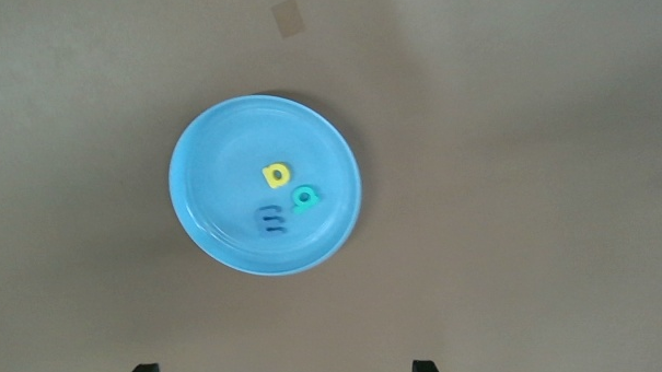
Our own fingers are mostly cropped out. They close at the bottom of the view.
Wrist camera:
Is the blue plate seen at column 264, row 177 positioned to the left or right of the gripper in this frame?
From the hand's current position, the blue plate seen at column 264, row 177 is to the left.
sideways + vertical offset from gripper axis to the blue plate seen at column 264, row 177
In gripper coordinates, pointing the fingers straight at the blue plate seen at column 264, row 177 calls for a shift of 4.5 cm left and 7.0 cm up.
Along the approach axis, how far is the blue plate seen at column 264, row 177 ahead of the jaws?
Measured along the approach axis, the fingertips are short of the blue plate seen at column 264, row 177 by 29.6 cm.
